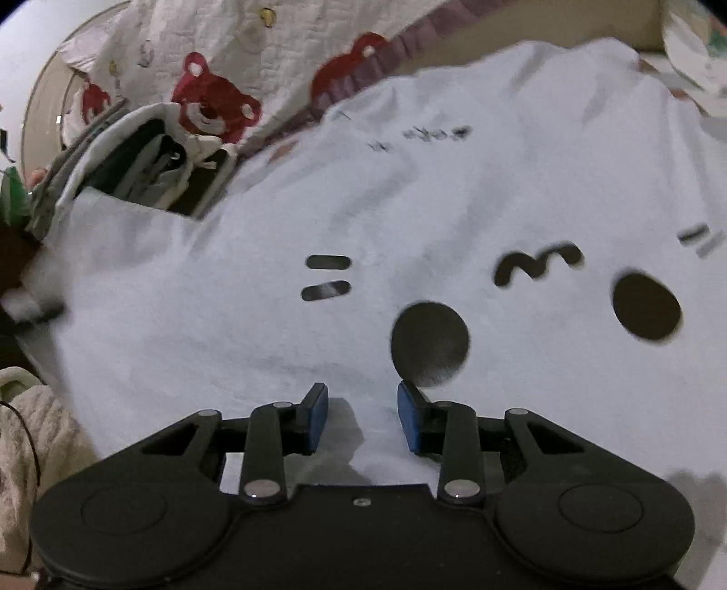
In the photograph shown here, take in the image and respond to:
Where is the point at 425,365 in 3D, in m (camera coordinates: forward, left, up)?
(0.189, -0.037, -0.028)

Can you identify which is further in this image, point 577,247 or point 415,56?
point 415,56

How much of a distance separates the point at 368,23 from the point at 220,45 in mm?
295

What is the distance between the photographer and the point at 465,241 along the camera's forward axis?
0.227m

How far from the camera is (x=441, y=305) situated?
0.208 m

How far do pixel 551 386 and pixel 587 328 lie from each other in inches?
1.54

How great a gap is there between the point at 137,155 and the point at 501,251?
1.935ft

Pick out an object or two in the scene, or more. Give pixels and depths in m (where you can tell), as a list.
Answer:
- bear-print bedspread (212, 105): 0.591 m
- cream knitted cloth (61, 440)

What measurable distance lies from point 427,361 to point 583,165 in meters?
0.202

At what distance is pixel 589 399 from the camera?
13.2cm

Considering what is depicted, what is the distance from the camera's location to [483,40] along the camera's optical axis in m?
0.372

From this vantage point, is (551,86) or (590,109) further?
(551,86)

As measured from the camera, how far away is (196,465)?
0.199 feet

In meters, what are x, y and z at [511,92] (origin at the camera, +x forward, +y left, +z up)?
(0.322, -0.186, 0.276)

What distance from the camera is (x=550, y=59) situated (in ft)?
1.090

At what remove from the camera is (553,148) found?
0.235m

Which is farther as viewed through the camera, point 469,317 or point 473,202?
point 473,202

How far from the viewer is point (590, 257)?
171 millimetres
